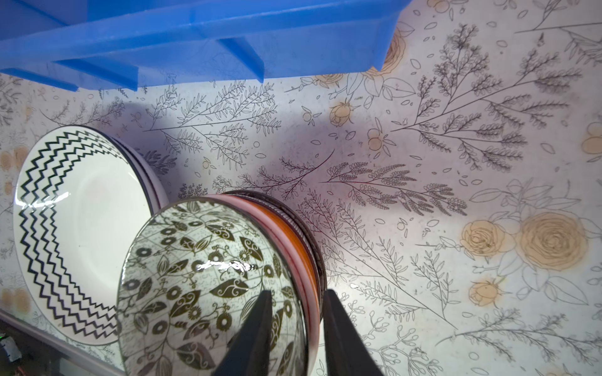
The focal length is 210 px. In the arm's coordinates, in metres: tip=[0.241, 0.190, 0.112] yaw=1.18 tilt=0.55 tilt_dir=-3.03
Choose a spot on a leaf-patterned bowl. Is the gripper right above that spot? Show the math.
Leaf-patterned bowl: pixel (205, 257)
Where the gripper would land: (295, 303)
Error right in the image ≈ -0.079 m
Error up in the image ≈ 0.000 m
Image right, in the arm's axes = (cos(yaw), sin(yaw)) = (cos(1.18), sin(1.18)) = (0.381, 0.925)
Image up, in the arm's axes = (-sin(yaw), cos(yaw)) = (-0.925, 0.381)
Move = error right · image right + error up · image up = -0.079 · (0.381, 0.925) + 0.000 · (-0.925, 0.381) = (-0.030, -0.073) m
New position = tip + move = (0.241, 0.190) + (-0.030, -0.073) = (0.211, 0.117) m
Length of the move = √((-0.030)² + (-0.073)²) = 0.079 m
Lined up (within 0.02 m)? 0.079 ≥ 0.02, so no
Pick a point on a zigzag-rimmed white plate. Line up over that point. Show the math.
Zigzag-rimmed white plate: pixel (82, 202)
Where the gripper would land: (295, 303)
Error right in the image ≈ -0.289 m
Error up in the image ≈ 0.029 m
Image right, in the arm's axes = (cos(yaw), sin(yaw)) = (cos(1.18), sin(1.18)) = (0.381, 0.925)
Image up, in the arm's axes = (-sin(yaw), cos(yaw)) = (-0.925, 0.381)
Move = error right · image right + error up · image up = -0.289 · (0.381, 0.925) + 0.029 · (-0.925, 0.381) = (-0.137, -0.256) m
New position = tip + move = (0.241, 0.190) + (-0.137, -0.256) = (0.104, -0.066) m
Length of the move = √((-0.137)² + (-0.256)²) = 0.290 m
Lined up before moving (within 0.02 m)? 0.290 ≥ 0.02, so no
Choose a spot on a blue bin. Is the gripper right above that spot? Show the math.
Blue bin: pixel (95, 44)
Where the gripper would land: (295, 303)
Error right in the image ≈ -0.130 m
Error up in the image ≈ 0.131 m
Image right, in the arm's axes = (cos(yaw), sin(yaw)) = (cos(1.18), sin(1.18)) = (0.381, 0.925)
Image up, in the arm's axes = (-sin(yaw), cos(yaw)) = (-0.925, 0.381)
Move = error right · image right + error up · image up = -0.130 · (0.381, 0.925) + 0.131 · (-0.925, 0.381) = (-0.171, -0.070) m
New position = tip + move = (0.241, 0.190) + (-0.171, -0.070) = (0.070, 0.120) m
Length of the move = √((-0.171)² + (-0.070)²) = 0.185 m
Lined up (within 0.02 m)? 0.185 ≥ 0.02, so no
